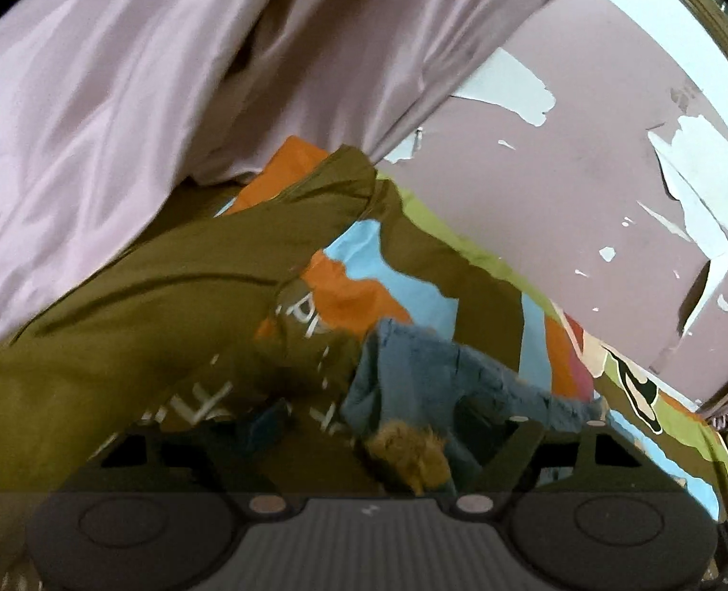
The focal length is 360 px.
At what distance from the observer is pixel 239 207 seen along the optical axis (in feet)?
0.94

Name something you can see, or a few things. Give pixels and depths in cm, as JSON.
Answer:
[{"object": "pants", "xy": [415, 381], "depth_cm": 18.9}]

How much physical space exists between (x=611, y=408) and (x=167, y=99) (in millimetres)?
499

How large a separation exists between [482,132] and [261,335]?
0.35 meters

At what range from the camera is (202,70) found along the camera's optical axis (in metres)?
0.15

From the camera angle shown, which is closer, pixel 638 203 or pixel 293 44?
pixel 293 44

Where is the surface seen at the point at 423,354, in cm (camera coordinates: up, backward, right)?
(-3.5, -20.9, 3.5)

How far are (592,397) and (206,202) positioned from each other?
44.2 cm

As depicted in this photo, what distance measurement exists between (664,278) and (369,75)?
53.1 centimetres

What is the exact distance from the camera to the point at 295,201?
0.996 ft

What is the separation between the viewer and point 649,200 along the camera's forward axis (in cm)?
37.2

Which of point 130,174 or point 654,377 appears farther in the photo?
point 654,377

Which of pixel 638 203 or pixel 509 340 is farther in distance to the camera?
pixel 638 203

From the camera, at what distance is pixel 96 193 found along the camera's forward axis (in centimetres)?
16.4

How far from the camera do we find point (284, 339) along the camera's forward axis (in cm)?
18.6

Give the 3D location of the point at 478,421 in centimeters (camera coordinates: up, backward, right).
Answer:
(-4.0, -10.3, 3.6)

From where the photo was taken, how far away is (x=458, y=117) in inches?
14.87

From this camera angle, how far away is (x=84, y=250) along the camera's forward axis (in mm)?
160
